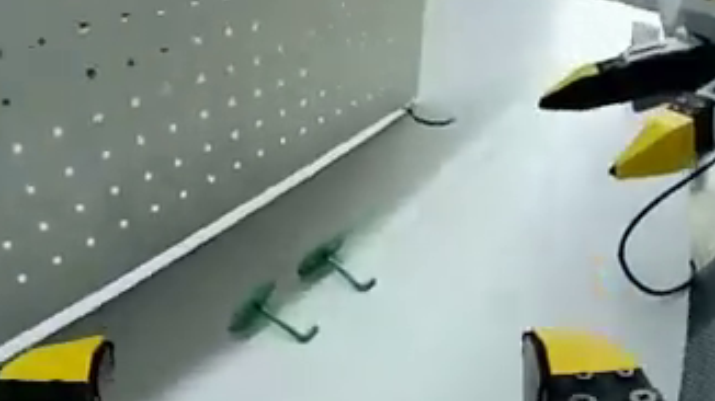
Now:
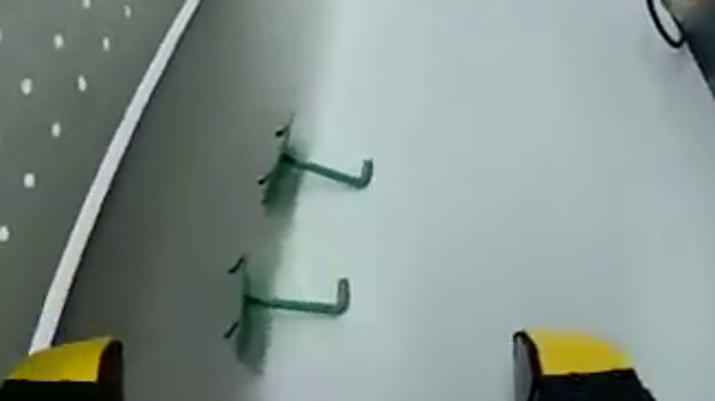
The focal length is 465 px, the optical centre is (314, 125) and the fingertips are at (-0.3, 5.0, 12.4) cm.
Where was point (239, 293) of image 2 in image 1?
[258, 305]
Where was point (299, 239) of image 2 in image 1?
[309, 298]
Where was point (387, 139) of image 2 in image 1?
[402, 274]
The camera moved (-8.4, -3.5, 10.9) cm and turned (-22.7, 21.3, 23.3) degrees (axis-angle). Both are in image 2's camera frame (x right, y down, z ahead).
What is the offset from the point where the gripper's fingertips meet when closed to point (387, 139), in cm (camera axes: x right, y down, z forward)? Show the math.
In image 1: (402, 274)
Lens distortion: small
With the camera's turn undone = (402, 274) rotated by (22.7, -21.3, -23.3) degrees = (242, 77)
Disparity in x = 242 - 387 = -145 px
Pixels from centre = 242 - 314 = -72 px
Depth = (focal length * move right - pixels from centre * move ahead) / disparity = (465 * (-8.4) - (-72) * 10.9) / (-145) = (-3906 - (-784.8)) / (-145) = -3121.2 / (-145) = 21.5 cm
Right of the camera = (x - centre x) * depth / focal length = (387 - 314) * 21.5 / 465 = 3.4 cm
Down from the camera = (y - centre y) * depth / focal length = (139 - 125) * 21.5 / 465 = 0.6 cm
From the fingertips = (right, down, depth) - fingertips = (3.4, 0.6, 21.5) - (-0.3, 5.0, 12.4) = (3.7, -4.4, 9.1) cm
Between the fingers? no
